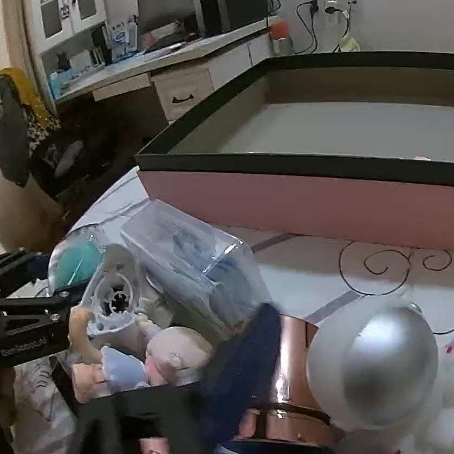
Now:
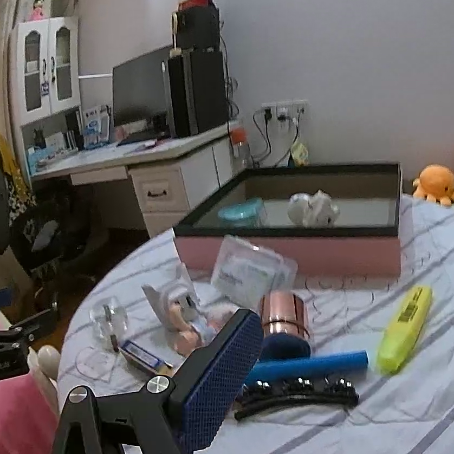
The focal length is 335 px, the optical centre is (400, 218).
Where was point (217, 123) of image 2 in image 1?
[254, 18]
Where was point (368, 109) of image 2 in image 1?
[431, 3]
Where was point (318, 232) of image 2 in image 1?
[368, 170]
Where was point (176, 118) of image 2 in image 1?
[205, 16]
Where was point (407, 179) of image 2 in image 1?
out of view
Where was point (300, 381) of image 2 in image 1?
out of view
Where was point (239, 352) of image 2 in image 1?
on the gripper
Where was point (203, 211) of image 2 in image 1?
[193, 125]
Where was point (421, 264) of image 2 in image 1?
out of view
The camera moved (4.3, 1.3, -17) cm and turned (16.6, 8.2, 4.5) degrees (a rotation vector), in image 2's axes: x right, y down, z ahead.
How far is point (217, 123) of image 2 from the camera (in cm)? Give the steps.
Same point in image 1: (254, 18)
Lens distortion: too large to triangulate
Depth ≈ 132.2 cm
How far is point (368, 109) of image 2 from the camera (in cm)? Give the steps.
Same point in image 1: (431, 3)
Lens distortion: too large to triangulate
Depth ≈ 144.5 cm
